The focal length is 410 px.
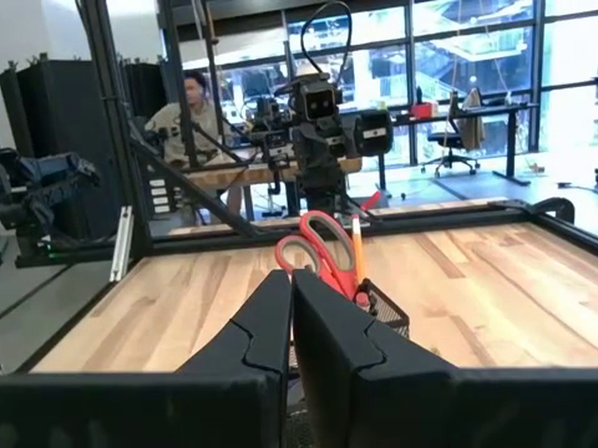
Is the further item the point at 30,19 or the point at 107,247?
the point at 30,19

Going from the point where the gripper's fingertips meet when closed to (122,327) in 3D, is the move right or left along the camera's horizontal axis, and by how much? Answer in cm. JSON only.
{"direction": "left", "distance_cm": 23.3}

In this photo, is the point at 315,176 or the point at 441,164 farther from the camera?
the point at 441,164

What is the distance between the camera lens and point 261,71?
4.14 m

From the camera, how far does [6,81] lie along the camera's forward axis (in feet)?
10.48

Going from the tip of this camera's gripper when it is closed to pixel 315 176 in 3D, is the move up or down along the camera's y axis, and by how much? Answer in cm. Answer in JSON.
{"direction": "up", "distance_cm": 10.4}

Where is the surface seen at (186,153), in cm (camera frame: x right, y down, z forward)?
(-60.2, -37.5, 210.9)

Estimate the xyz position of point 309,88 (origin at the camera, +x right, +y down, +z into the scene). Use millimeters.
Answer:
(14, -202, 608)

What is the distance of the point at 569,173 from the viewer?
3.93 metres

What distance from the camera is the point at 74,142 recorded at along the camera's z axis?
316.5cm

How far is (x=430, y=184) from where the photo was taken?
13.238 ft

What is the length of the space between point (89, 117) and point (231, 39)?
5.925 feet

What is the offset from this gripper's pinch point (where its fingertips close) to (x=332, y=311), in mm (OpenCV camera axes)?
(7, -1, -30)

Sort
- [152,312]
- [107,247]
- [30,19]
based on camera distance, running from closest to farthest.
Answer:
[152,312]
[107,247]
[30,19]

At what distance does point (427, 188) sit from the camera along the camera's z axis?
153.31 inches

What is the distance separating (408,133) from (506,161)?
99.9 cm

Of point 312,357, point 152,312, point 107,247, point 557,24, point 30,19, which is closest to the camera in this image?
point 312,357

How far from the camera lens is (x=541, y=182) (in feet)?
12.47

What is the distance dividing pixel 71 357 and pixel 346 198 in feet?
1.73

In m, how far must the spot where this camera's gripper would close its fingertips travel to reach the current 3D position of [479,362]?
0.36

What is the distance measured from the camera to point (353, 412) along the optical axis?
2.49 inches

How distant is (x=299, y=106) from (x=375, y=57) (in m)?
4.09

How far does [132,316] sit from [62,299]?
260.4 centimetres

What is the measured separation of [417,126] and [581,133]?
1563mm

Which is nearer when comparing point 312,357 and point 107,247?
point 312,357

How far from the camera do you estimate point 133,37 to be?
3.41 metres

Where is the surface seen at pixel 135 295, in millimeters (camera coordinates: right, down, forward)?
(-256, 112, 611)
